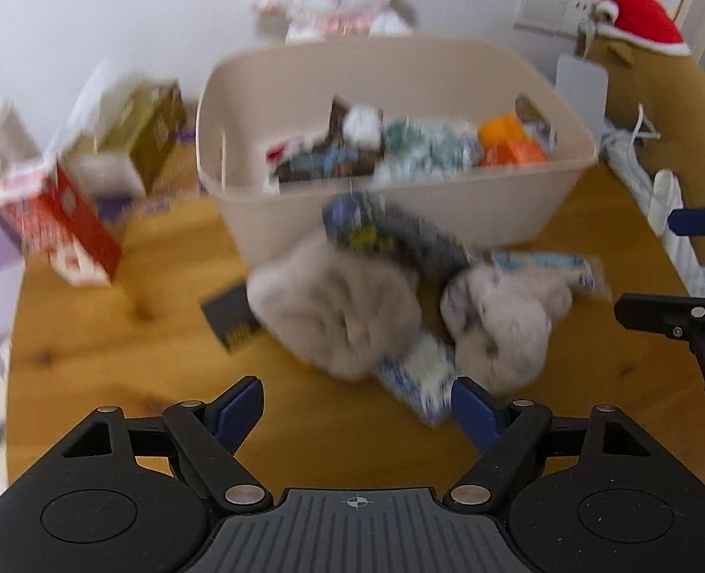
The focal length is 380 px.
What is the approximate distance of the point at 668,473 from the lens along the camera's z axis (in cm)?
5.1

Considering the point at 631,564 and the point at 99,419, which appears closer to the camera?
the point at 631,564

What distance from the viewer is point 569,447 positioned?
0.080 m

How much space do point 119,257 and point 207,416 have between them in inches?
15.25

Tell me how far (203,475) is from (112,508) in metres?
0.021

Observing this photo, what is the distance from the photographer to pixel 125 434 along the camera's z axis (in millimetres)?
75

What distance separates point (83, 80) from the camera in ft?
1.225

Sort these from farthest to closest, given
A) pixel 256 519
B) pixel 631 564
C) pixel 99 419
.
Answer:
pixel 99 419, pixel 256 519, pixel 631 564

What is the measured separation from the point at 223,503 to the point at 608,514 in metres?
0.068

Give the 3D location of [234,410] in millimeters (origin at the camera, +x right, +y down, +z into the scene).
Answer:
(-36, 37, 108)

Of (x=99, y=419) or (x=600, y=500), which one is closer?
(x=600, y=500)

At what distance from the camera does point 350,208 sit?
0.232 meters

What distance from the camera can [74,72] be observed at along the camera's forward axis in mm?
357

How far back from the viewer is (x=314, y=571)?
43 millimetres

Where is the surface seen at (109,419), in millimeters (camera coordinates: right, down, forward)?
(-63, 34, 80)

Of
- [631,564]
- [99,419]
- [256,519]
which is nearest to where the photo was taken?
[631,564]

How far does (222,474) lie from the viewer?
67 mm

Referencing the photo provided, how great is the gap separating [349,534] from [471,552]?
19 millimetres

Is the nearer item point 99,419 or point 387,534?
point 387,534

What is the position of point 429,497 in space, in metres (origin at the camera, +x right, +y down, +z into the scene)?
(0.014, 0.038, 0.060)

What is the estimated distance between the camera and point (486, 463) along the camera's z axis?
6.9 cm
